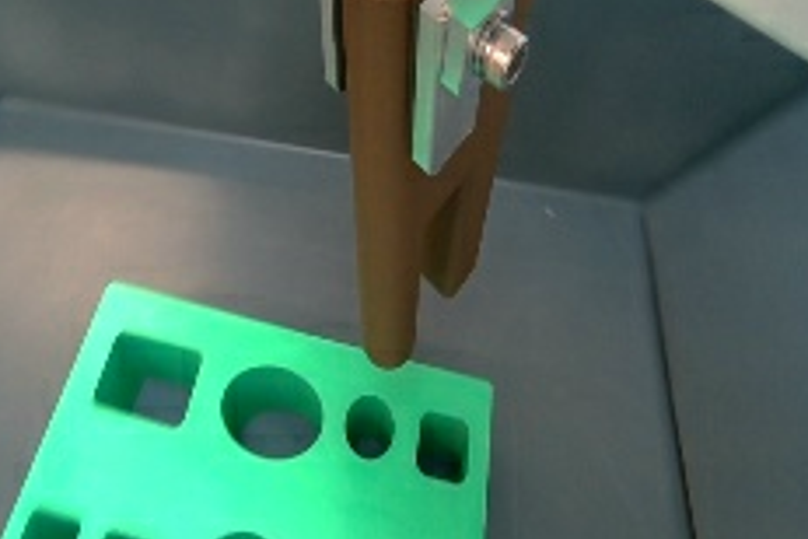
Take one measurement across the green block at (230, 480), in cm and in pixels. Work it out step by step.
Physical span ≈ 23.2 cm
Opposite edges: (31, 470), (485, 493)
Span in the image = √((485 − 31)² + (493 − 470)²) = 455 px
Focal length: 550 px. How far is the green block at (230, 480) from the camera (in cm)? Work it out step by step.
Distance = focal length × physical span ÷ span in the image = 550 × 23.2 ÷ 455 = 28.0 cm
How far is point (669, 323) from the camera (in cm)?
37.1
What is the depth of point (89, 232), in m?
0.402
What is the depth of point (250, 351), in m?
0.310
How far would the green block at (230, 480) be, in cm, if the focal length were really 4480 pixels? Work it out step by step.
Distance = focal length × physical span ÷ span in the image = 4480 × 23.2 ÷ 455 = 228.4 cm
